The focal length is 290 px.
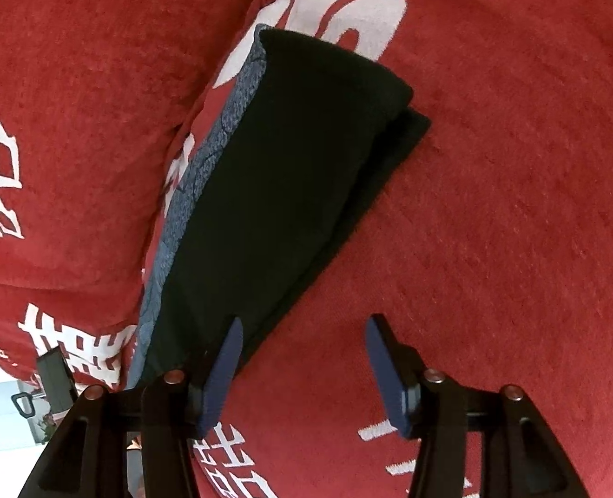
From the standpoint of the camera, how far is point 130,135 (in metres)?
0.24

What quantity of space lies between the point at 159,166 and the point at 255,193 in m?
0.21

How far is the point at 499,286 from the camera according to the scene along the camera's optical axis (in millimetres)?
91

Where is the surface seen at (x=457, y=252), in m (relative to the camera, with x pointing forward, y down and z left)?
(0.104, 0.001, -0.061)

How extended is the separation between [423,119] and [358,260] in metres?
0.07

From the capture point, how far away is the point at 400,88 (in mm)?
101

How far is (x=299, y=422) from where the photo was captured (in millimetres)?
170

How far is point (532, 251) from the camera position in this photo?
0.08 meters

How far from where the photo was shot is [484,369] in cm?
9.4

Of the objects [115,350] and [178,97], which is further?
[115,350]

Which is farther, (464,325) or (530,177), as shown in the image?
(464,325)

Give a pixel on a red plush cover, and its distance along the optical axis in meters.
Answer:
(519,211), 0.085 meters

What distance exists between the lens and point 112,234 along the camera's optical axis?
338 millimetres

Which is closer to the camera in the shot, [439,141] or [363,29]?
[439,141]

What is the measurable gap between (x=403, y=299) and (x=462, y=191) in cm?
5.3

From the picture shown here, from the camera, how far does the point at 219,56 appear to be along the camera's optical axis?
9.00 inches

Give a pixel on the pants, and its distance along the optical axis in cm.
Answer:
(292, 173), 15.1 cm

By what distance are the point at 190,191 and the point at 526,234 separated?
231mm

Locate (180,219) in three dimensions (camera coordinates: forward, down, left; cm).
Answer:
(23.9, -2.7, 11.3)
